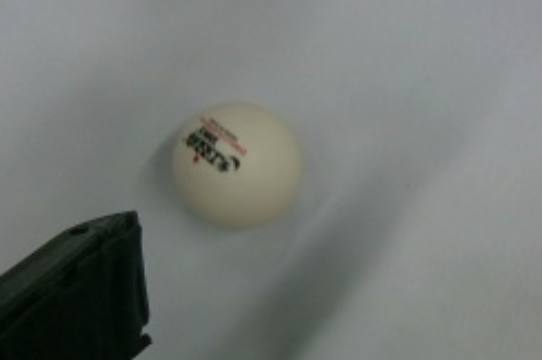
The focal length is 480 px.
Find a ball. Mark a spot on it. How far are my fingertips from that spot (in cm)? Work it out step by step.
Where the fingertips would meet: at (372, 247), depth ≈ 11.4 cm
Ball: at (238, 154), depth ≈ 13.5 cm
Forward = object depth − fingertip depth = 13.5 − 11.4 = 2.1 cm
Right of the fingertips ≈ -3.5 cm
Down from the fingertips ≈ -2.5 cm
Distance = √(forward² + right² + down²) = √(2.1² + (-3.5)² + (-2.5)²) = 4.8 cm
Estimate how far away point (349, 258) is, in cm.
17.5
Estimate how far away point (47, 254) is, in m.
0.07
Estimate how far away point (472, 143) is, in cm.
18.2
